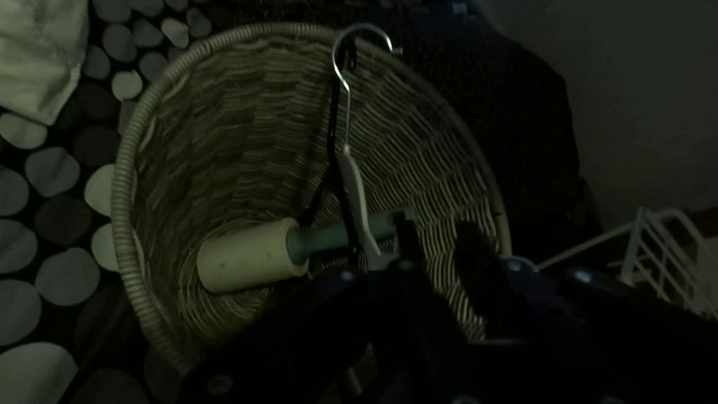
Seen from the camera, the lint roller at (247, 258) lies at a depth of 41.7 cm.
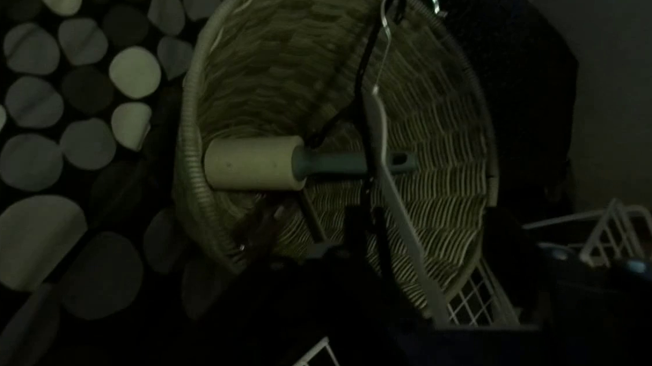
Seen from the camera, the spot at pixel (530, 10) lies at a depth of 76.7 cm.
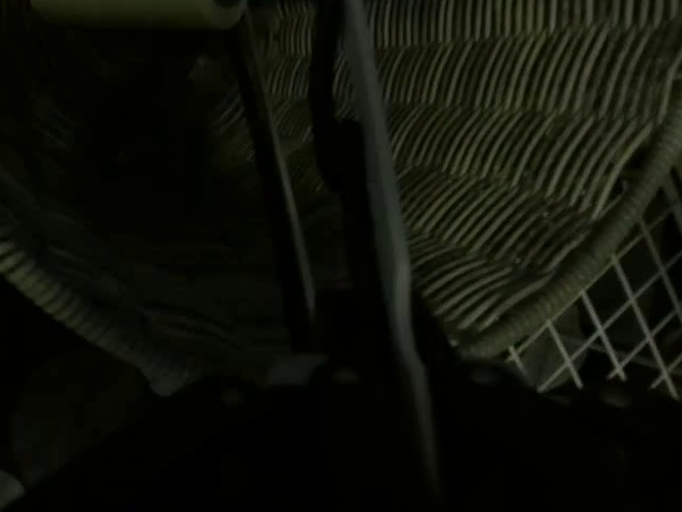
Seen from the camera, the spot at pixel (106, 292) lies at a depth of 22.0 cm.
